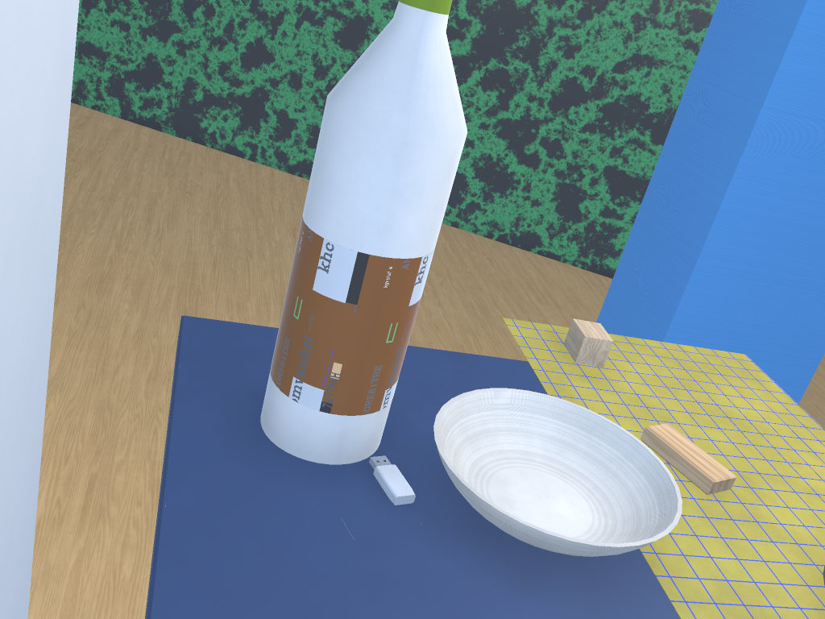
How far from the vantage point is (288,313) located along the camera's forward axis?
1.799ft

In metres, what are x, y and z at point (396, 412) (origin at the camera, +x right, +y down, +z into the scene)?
(-0.012, 0.080, 0.653)

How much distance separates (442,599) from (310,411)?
5.83 inches

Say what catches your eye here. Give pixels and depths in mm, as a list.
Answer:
- bowl (555, 472): 623 mm
- bottle (366, 240): 503 mm

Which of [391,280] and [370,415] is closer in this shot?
[391,280]

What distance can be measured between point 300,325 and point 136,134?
133.30 inches

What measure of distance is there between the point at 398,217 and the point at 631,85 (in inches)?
116.23

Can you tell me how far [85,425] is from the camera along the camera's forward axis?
176.8 centimetres

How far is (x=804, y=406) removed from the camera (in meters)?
2.801

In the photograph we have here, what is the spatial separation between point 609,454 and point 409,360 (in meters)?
0.195

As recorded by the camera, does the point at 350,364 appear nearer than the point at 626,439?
Yes

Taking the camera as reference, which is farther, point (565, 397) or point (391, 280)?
point (565, 397)

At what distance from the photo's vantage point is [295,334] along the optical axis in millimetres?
543

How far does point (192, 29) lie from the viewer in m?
3.560

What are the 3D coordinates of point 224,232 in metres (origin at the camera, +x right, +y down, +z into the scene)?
(-0.646, -0.264, 2.897)

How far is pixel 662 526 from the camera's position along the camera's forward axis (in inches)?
21.40

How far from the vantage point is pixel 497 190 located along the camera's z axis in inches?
137.10

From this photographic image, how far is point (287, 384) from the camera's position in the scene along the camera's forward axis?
1.828ft
